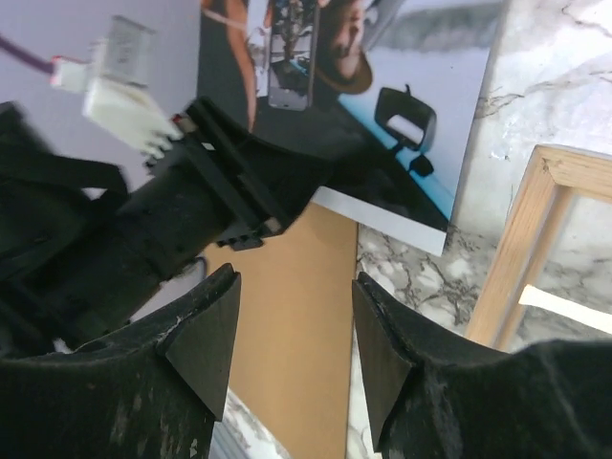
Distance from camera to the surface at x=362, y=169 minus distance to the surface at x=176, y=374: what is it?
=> 209 mm.
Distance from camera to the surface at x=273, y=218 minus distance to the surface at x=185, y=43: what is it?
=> -233 mm.
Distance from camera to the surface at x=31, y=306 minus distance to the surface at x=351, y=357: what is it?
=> -155 mm.
